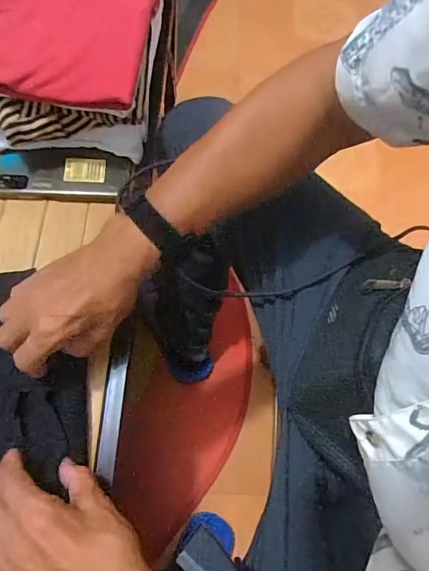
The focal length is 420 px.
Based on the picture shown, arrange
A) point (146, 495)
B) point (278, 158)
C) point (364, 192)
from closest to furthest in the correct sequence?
point (278, 158) → point (146, 495) → point (364, 192)

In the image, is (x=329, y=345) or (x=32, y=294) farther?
(x=329, y=345)

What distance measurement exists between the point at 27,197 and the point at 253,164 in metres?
0.301

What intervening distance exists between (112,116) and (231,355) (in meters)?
0.513

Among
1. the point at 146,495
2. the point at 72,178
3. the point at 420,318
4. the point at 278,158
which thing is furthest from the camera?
the point at 146,495

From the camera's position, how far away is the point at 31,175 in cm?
50.3

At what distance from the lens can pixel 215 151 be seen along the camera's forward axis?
13.27 inches

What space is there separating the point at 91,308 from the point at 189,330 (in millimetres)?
380

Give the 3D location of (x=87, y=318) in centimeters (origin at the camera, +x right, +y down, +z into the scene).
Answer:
(-10.6, 2.7, 34.6)

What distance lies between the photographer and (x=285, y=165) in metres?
0.345

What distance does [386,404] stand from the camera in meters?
0.276

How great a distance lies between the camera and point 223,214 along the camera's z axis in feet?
1.165

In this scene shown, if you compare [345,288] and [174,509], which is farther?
[174,509]

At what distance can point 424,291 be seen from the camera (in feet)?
0.765

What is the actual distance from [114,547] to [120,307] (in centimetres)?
17.6

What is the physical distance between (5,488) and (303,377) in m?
0.269

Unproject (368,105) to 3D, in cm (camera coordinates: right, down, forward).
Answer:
(10.4, -12.3, 29.3)

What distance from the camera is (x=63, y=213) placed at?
501 mm

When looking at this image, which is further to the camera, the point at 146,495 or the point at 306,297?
the point at 146,495

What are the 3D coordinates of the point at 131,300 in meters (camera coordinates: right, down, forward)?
(-0.072, 0.013, 0.360)

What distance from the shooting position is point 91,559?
0.940ft

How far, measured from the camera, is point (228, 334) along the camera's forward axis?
2.734ft

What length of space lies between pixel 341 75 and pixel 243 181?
0.330 feet
